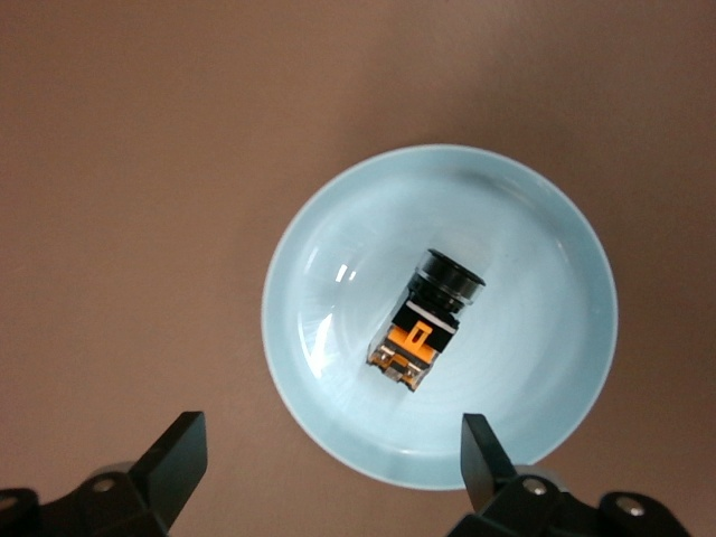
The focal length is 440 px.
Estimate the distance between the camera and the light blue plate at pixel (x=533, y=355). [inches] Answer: 9.3 inches
